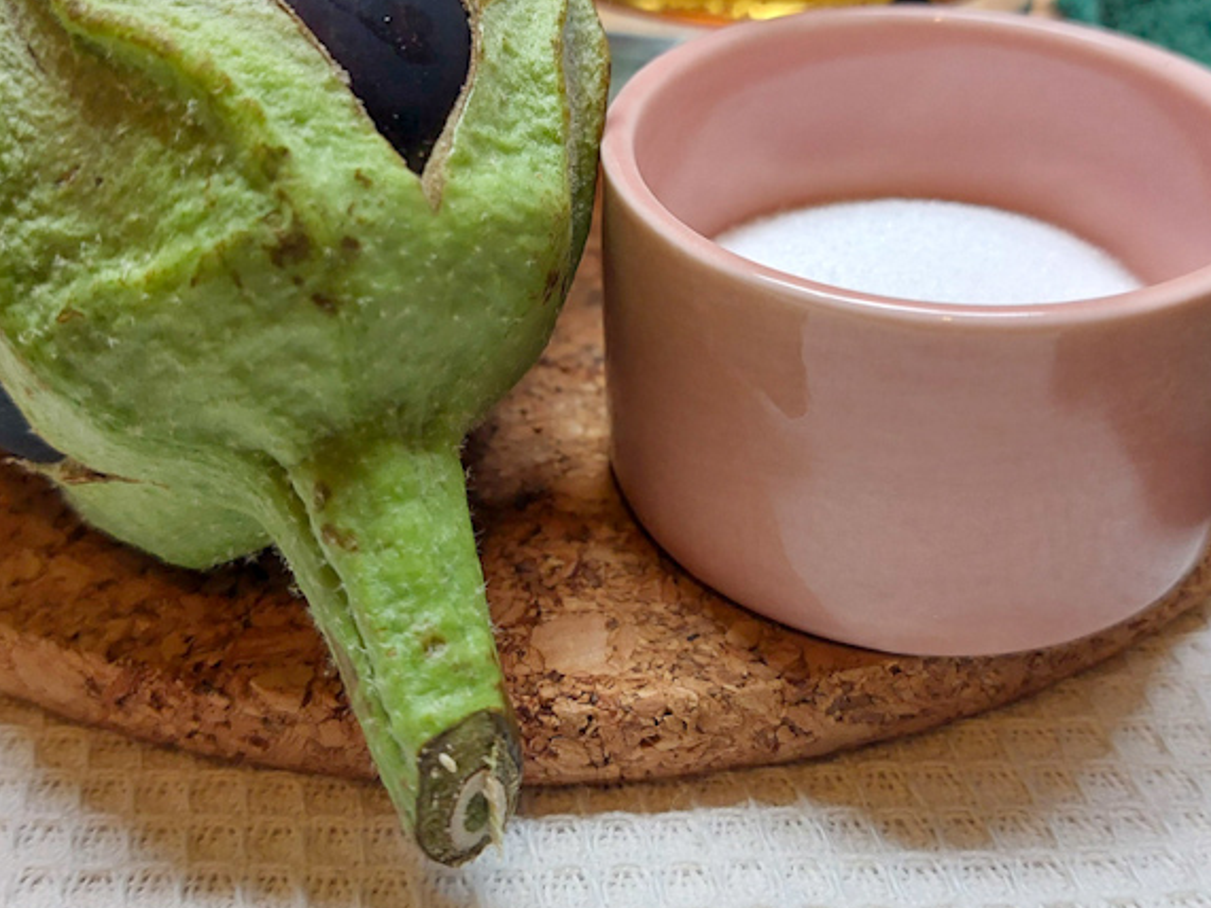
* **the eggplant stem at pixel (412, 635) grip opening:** 1.4 cm
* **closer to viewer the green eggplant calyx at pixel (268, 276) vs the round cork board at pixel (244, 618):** the green eggplant calyx
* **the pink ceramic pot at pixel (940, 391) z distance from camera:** 21.0 cm
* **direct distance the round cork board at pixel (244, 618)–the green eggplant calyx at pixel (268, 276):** 5.3 cm
